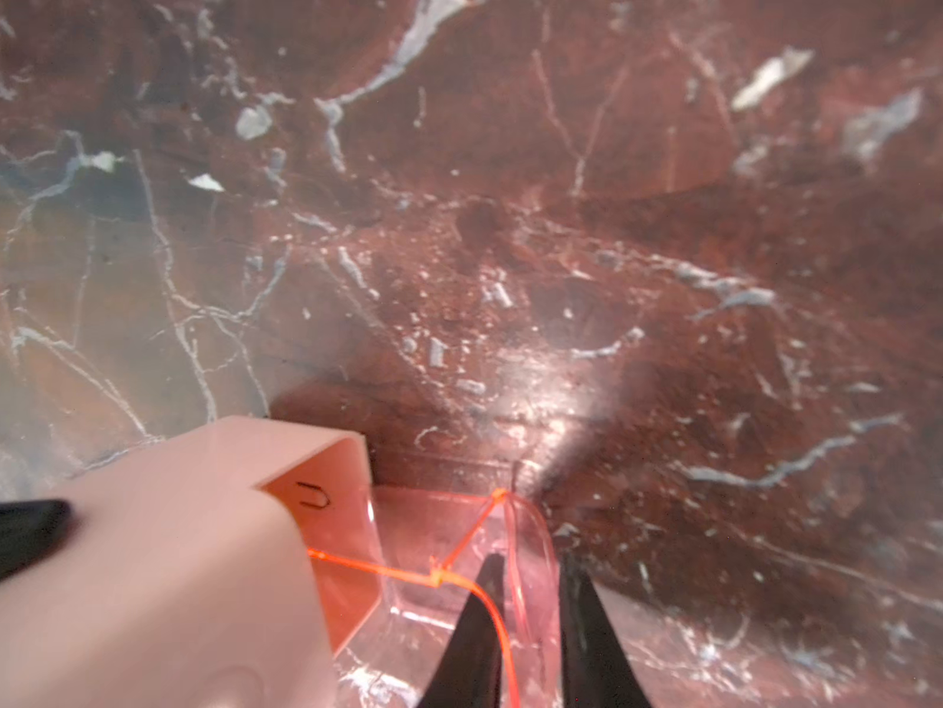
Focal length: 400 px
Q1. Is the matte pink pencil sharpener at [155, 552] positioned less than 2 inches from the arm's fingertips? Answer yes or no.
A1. No.

